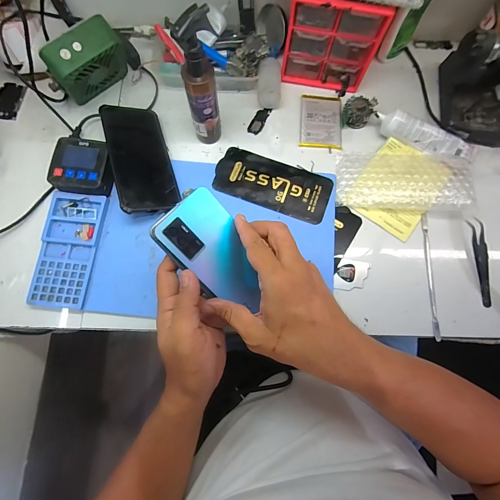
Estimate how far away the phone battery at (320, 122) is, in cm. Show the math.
Opposite edges: (320, 96), (320, 148)
Real size ≈ 8.0 cm
Apparent size = 148 − 96 = 52 px
Focal length ≈ 280 px
Depth = focal length × real size ÷ apparent size = 280 × 8.0 ÷ 52 = 43.1 cm
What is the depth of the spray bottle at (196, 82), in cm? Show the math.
Opposite edges: (188, 8), (213, 143)
Real size ≈ 16.9 cm
Apparent size = √((213 − 188)² + (143 − 8)²) = 137 px
Depth = focal length × real size ÷ apparent size = 280 × 16.9 ÷ 137 = 34.5 cm
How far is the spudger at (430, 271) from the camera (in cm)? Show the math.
Opposite edges: (422, 213), (437, 342)
Real size ≈ 17.1 cm
Apparent size = √((437 − 422)² + (342 − 213)²) = 130 px
Depth = focal length × real size ÷ apparent size = 280 × 17.1 ÷ 130 = 36.8 cm
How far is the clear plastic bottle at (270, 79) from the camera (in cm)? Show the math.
Opposite edges: (268, 56), (268, 109)
Real size ≈ 8.0 cm
Apparent size = 109 − 56 = 53 px
Depth = focal length × real size ÷ apparent size = 280 × 8.0 ÷ 53 = 42.3 cm
